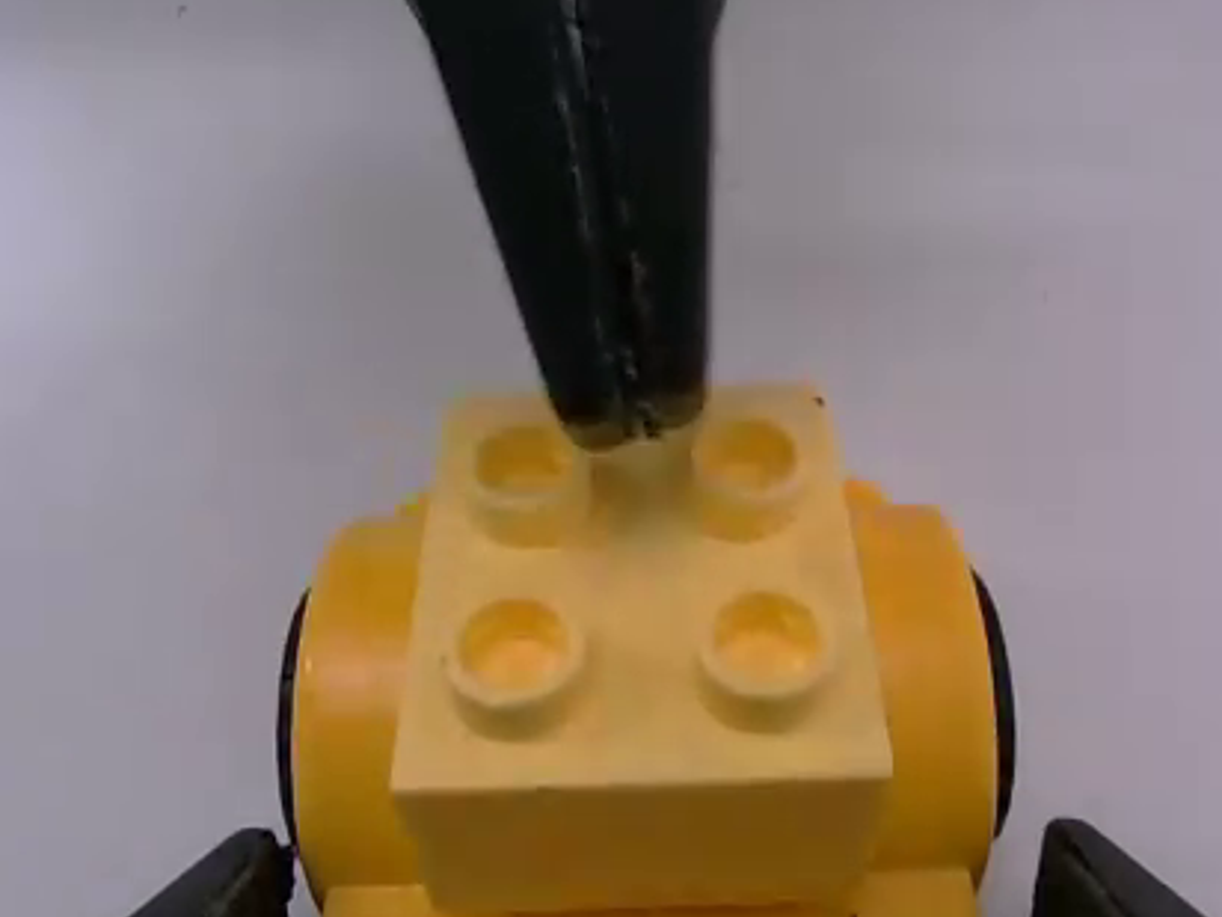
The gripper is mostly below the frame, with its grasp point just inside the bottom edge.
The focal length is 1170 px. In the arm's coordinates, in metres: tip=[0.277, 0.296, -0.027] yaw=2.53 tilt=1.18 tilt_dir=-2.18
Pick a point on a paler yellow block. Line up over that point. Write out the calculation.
Paler yellow block: pixel (642, 770)
Where the gripper would land: (667, 897)
Error right in the image: about -0.002 m
Error up in the image: about -0.001 m
Image right, in the arm's axes = (cos(yaw), sin(yaw)) = (cos(2.53), sin(2.53)) = (-0.819, 0.574)
Image up, in the arm's axes = (-sin(yaw), cos(yaw)) = (-0.574, -0.819)
Move = error right * image right + error up * image up = -0.002 * (-0.819, 0.574) + (-0.001) * (-0.574, -0.819) = (0.002, 0.000) m
Goal = tip + move = (0.277, 0.296) + (0.002, 0.000) = (0.279, 0.296) m
Length of the move = sqrt(0.002^2 + 0.000^2) = 0.002 m
Lined up before moving (within 0.02 m)? 0.002 < 0.02, so yes
